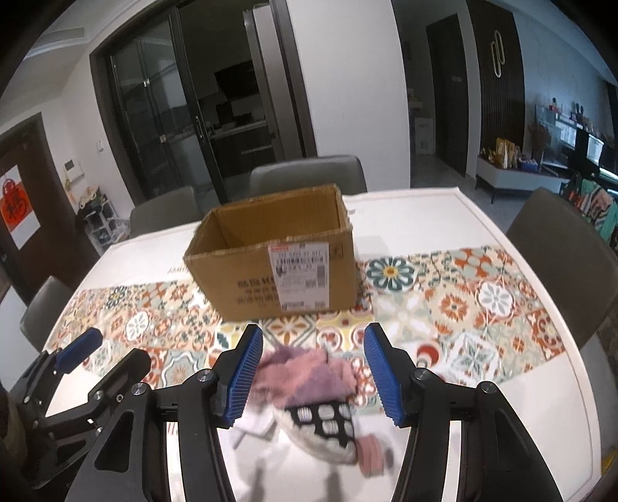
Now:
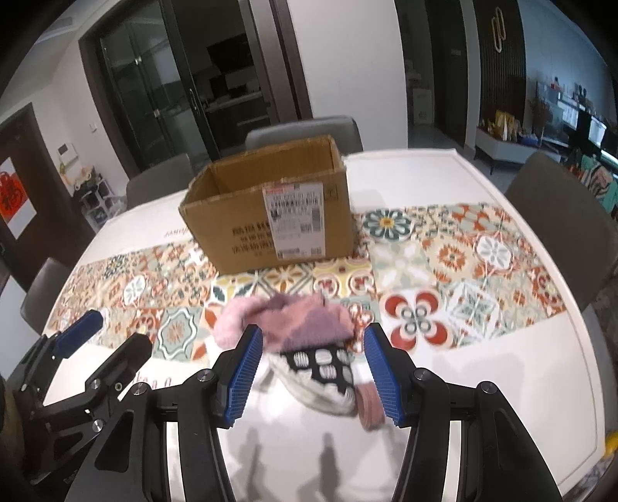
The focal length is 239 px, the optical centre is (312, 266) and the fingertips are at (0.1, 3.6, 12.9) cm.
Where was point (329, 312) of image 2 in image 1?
[332, 369]
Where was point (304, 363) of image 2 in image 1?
[308, 418]
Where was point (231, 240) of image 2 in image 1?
[235, 292]
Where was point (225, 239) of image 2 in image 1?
[230, 290]
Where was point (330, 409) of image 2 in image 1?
[331, 459]
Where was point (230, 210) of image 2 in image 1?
[235, 264]
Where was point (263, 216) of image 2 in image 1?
[268, 272]
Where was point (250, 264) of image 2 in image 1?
[254, 314]
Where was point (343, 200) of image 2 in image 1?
[348, 257]
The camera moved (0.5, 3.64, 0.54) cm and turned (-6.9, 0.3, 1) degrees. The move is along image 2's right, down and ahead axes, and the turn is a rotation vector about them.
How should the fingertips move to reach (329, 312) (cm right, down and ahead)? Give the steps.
Match in image 1: (332, 369)
Lens distortion: too large to triangulate
Depth by eye ≈ 26.4 cm
Right of the camera = (x - centre x) · depth / focal length = (329 - 312) · 26.4 / 239 = 1.9 cm
Down from the camera = (y - centre y) · depth / focal length = (312 - 266) · 26.4 / 239 = 5.1 cm
Offset = (right, down, depth) - fingertips = (1.9, 5.1, 26.4) - (0.1, 3.6, 12.9) = (1.8, 1.5, 13.5) cm
Between the fingers? no
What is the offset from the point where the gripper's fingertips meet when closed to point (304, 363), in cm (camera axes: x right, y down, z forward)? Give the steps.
Match in image 1: (308, 418)
Lens distortion: too large to triangulate
Depth by eye ≈ 23.5 cm
Right of the camera ≈ -0.8 cm
Down from the camera ≈ 10.2 cm
Offset = (right, down, depth) - fingertips = (-0.8, 10.2, 23.5) - (0.1, 3.6, 12.9) = (-0.9, 6.6, 10.6) cm
Between the fingers? no
